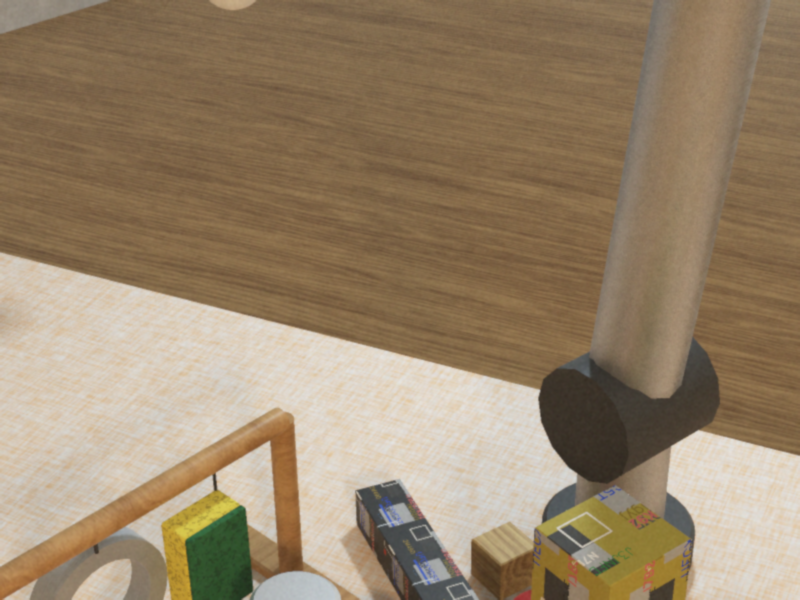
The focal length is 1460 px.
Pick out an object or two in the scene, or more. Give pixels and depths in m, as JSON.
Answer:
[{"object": "cube", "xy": [502, 560], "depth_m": 1.187}]

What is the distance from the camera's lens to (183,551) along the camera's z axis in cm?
107.5

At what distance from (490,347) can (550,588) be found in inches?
74.48

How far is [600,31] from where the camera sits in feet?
14.099

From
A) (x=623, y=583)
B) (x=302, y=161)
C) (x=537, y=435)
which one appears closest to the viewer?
(x=623, y=583)

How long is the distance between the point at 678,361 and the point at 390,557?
0.961 ft

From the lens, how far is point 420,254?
10.412ft

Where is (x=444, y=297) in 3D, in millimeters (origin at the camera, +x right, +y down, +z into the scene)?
(92, -5, 3019)

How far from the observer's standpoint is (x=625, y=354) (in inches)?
43.37

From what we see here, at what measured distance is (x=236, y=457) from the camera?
110.5 centimetres

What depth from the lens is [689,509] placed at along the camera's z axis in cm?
130.2

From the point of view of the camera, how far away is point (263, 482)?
1.342 meters

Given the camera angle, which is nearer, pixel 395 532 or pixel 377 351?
pixel 395 532

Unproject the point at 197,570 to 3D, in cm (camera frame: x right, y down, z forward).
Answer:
(-15.0, 20.0, 108.2)

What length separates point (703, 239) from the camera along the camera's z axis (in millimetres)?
1041

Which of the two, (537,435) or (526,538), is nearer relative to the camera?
(526,538)

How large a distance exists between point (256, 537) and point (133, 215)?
2179 millimetres

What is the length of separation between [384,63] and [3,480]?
289.8 centimetres
